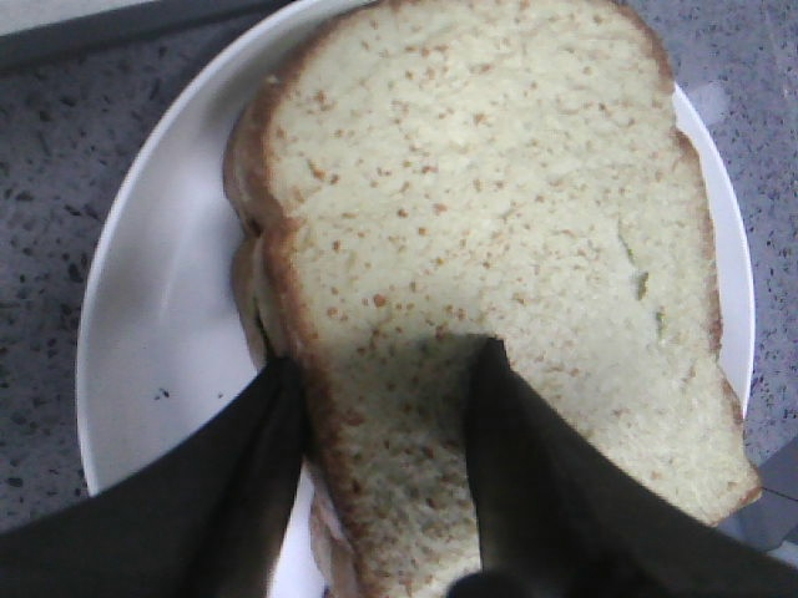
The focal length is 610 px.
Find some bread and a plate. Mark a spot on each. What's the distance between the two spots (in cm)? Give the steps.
Bread: at (499, 213), depth ≈ 12.5 cm
Plate: at (150, 285), depth ≈ 12.5 cm
Gap across the image ≈ 7.3 cm
Depth gap = 12.5 − 12.5 = 0.0 cm
Straight-line distance = √(gap across the image² + depth gap²) = √(7.3² + 0.0²) = 7.3 cm
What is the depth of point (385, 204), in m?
0.12
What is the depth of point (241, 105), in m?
0.13
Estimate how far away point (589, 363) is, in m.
0.14
